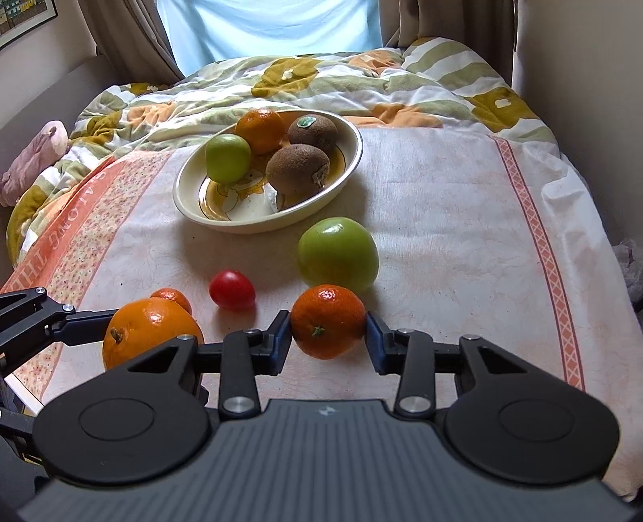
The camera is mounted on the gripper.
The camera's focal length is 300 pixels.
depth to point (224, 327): 8 inches
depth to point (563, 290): 7 inches
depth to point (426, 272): 9 inches
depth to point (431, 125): 25 inches
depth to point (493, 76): 29 inches
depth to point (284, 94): 33 inches
